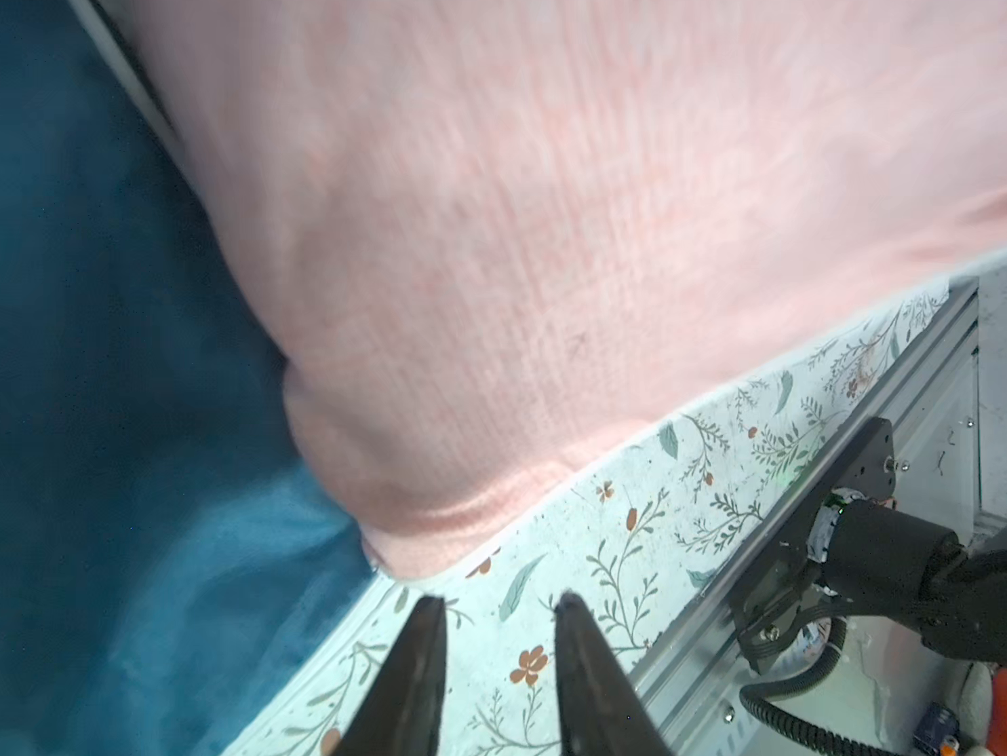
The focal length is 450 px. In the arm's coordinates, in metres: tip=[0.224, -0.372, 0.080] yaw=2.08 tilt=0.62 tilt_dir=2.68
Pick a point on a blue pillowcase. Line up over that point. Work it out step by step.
Blue pillowcase: at (32, 380)
Going straight down, the gripper lands at: (416, 496)
Gap right in the picture: about -0.086 m
Gap up in the picture: about 0.047 m
Picture right, in the arm's axes = (cos(yaw), sin(yaw)) = (cos(2.08), sin(2.08)) = (-0.487, 0.873)
Picture up, in the arm's axes = (-sin(yaw), cos(yaw)) = (-0.873, -0.487)
Move = gap right * picture right + gap up * picture up = -0.086 * (-0.487, 0.873) + 0.047 * (-0.873, -0.487) = (0.001, -0.098) m
Target = tip + move = (0.224, -0.372) + (0.001, -0.098) = (0.225, -0.470) m
Distance to move = sqrt(0.001^2 + (-0.098)^2) = 0.098 m
Lined up before moving (within 0.02 m)? 0.098 >= 0.02, so no
